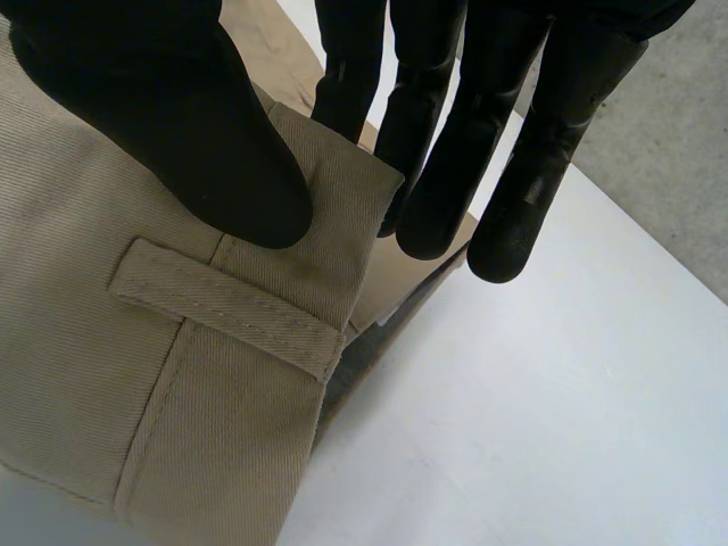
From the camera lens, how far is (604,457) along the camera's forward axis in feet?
0.878

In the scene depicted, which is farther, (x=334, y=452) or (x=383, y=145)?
(x=334, y=452)

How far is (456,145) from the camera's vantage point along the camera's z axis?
125 millimetres

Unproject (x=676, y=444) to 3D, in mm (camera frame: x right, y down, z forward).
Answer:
(225, 124, 315)

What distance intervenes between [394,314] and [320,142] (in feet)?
0.514

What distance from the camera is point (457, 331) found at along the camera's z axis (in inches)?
10.67

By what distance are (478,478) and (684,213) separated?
533mm

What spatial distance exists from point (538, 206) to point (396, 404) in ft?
0.440

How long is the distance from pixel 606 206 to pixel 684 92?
0.153 meters

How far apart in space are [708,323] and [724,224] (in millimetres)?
144

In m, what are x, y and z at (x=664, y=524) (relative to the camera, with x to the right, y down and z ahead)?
(0.179, 0.150, 0.260)

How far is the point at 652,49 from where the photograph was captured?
0.530 meters

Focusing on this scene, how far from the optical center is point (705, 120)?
0.524 metres

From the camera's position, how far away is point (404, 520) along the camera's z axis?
18.3cm

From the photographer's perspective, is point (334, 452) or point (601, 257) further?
point (601, 257)

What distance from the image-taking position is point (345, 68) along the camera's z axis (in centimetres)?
14.5

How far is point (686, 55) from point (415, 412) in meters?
0.558

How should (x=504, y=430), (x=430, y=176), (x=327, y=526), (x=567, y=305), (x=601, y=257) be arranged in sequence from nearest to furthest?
1. (x=430, y=176)
2. (x=327, y=526)
3. (x=504, y=430)
4. (x=567, y=305)
5. (x=601, y=257)

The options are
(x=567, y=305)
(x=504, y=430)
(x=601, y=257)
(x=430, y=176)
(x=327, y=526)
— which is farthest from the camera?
(x=601, y=257)

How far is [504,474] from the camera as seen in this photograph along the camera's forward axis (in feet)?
0.730

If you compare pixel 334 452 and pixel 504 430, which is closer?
pixel 334 452

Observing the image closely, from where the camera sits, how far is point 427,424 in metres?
0.218

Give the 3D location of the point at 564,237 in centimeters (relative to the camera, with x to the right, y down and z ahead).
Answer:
(20.0, -3.1, 43.7)
